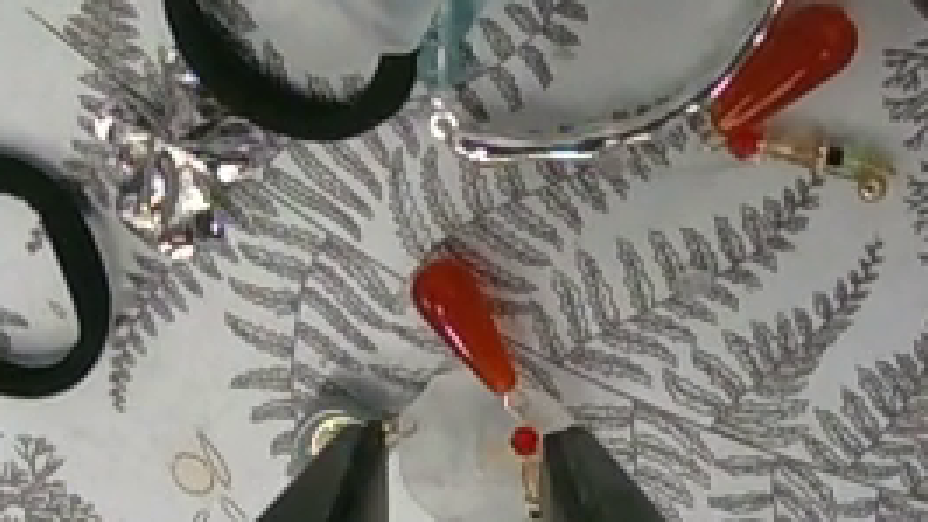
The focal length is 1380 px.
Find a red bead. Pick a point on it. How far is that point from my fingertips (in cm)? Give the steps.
Where the fingertips would meet: pixel (464, 453), depth ≈ 14.9 cm
Red bead: pixel (446, 292), depth ≈ 18.8 cm
Forward = object depth − fingertip depth = 18.8 − 14.9 = 3.9 cm
Right of the fingertips ≈ -0.3 cm
Down from the fingertips ≈ -1.7 cm
Straight-line distance = √(forward² + right² + down²) = √(3.9² + (-0.3)² + (-1.7)²) = 4.3 cm
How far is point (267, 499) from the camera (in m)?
0.217
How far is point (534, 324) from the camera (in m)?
0.193
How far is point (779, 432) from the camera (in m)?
0.191
